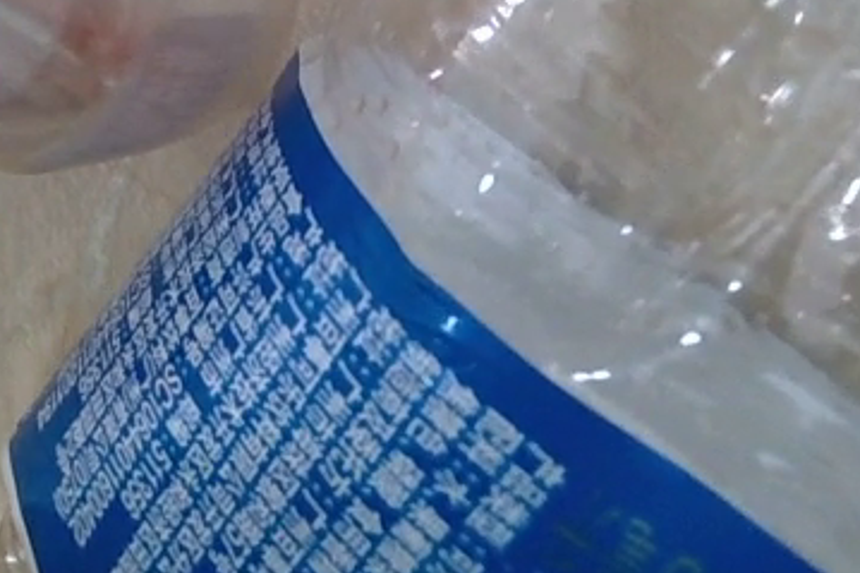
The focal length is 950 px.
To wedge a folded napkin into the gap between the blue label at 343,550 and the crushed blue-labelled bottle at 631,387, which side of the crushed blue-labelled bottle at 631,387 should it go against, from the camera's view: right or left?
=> left
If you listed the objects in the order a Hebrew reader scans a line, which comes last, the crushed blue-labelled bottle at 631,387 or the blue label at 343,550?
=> the blue label
